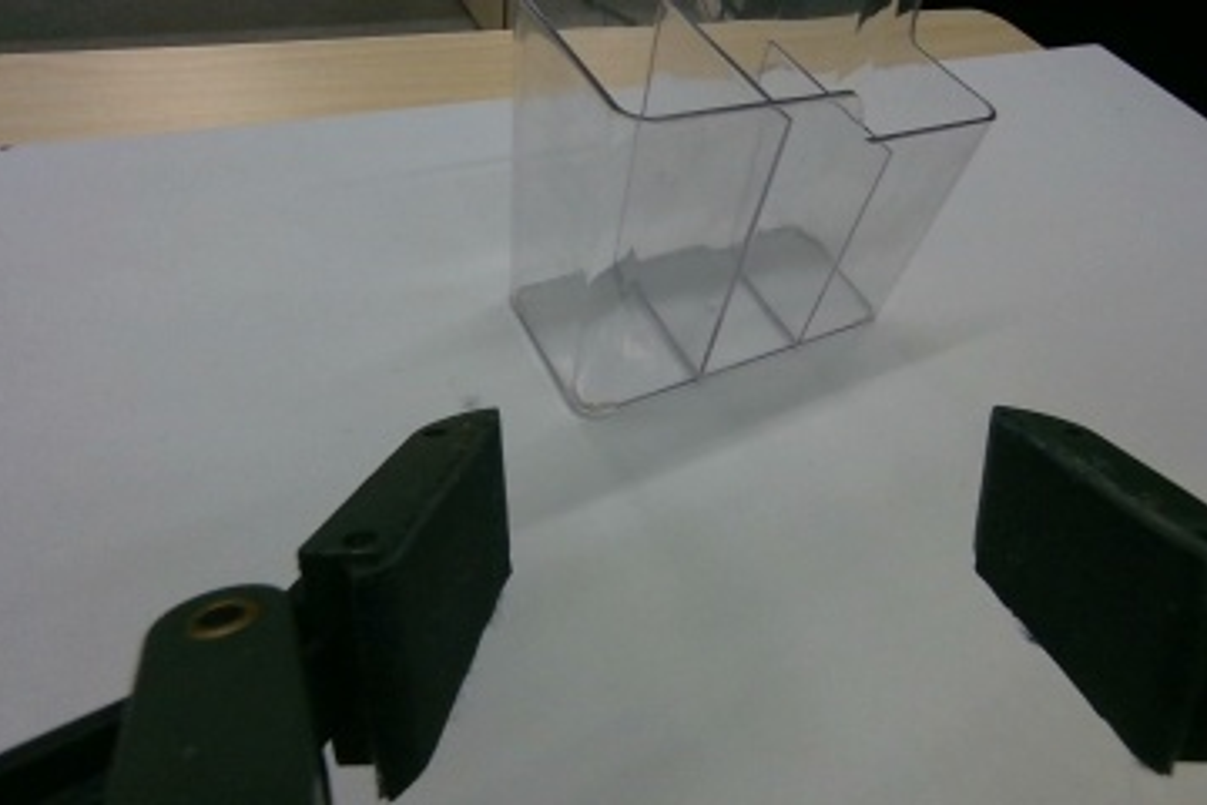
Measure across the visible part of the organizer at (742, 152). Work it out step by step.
True size ≈ 13.0 cm
Edge pixels: (514, 207), (937, 207)
Size in the image = 937 - 514 = 423 px
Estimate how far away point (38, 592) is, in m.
0.163
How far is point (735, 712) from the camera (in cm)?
17.8
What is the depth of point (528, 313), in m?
0.233
